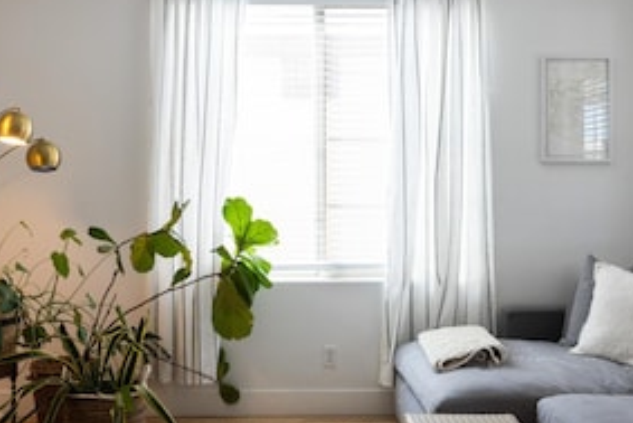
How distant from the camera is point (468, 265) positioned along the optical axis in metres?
4.93

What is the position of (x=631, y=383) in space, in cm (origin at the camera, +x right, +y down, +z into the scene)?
(140, 76, 387)

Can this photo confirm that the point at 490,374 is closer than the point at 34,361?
Yes

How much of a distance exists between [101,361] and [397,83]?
2180 mm

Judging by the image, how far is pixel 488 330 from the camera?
4949 mm

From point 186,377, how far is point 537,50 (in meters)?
2.75

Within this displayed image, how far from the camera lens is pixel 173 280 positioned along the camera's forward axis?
475cm

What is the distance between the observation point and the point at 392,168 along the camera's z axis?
4.91 m

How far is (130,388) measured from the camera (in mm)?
4133

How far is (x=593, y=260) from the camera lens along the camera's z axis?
4.79 meters

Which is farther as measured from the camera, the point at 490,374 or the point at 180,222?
the point at 180,222

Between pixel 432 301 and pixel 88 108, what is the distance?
2252mm

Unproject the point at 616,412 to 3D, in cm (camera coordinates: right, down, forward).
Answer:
(113, 76, 329)

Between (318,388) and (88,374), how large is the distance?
1357 millimetres

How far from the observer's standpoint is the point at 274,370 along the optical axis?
503 centimetres

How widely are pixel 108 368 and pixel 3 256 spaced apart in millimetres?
1120

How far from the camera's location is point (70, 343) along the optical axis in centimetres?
430

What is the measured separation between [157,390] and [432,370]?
5.55ft

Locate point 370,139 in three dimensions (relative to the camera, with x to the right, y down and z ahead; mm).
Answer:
(312, -415, 5041)

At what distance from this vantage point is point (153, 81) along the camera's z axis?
492cm
